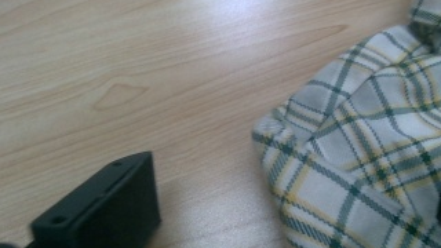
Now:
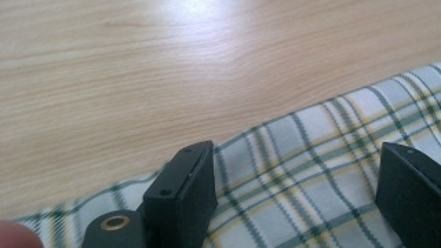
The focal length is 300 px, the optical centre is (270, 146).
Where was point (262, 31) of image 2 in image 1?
out of view
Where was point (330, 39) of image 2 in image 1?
out of view
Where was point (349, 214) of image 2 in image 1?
moved
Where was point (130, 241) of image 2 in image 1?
on the gripper
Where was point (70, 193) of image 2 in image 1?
out of view
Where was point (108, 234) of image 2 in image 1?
on the gripper
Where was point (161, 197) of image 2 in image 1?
on the gripper
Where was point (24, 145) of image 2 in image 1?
out of view
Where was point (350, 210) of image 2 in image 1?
moved
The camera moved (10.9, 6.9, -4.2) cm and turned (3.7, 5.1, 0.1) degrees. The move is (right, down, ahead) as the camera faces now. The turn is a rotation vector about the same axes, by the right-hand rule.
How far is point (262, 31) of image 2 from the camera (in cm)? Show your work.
Match in image 1: out of view, so can't triangulate
Depth by eye ≈ 16.0 cm
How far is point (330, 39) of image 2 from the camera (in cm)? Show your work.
Match in image 1: out of view, so can't triangulate
Depth by eye ≈ 16.1 cm
